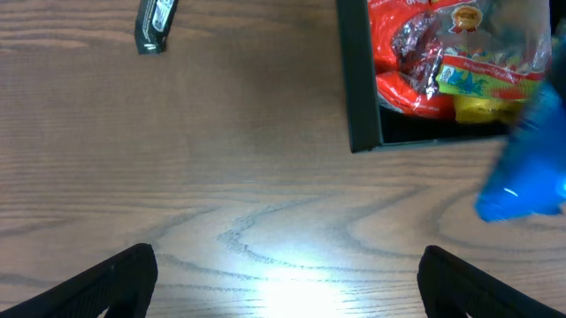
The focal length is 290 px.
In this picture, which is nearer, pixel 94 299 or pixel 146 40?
pixel 94 299

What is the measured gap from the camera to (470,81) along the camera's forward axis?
23.7cm

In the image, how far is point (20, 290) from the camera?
11.44 inches

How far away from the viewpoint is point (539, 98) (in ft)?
0.466

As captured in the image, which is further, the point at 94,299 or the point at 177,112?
the point at 177,112

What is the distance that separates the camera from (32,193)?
0.294 metres

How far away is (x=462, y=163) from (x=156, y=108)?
327 millimetres

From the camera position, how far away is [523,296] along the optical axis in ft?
0.201

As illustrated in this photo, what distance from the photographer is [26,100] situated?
0.297m

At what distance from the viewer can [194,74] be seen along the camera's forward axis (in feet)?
0.985

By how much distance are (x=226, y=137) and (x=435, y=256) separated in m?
0.245

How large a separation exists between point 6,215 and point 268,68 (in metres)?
0.310

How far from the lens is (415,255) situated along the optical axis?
11.75 inches

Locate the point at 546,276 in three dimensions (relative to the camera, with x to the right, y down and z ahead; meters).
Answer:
(0.276, 0.122, 0.300)

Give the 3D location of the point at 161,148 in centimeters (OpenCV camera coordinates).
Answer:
(-12.9, -1.2, 29.7)

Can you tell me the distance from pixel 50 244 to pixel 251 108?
0.250 m

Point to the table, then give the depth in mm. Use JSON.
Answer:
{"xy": [264, 177], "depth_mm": 298}

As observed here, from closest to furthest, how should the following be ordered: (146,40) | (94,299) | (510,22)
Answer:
(94,299) < (510,22) < (146,40)
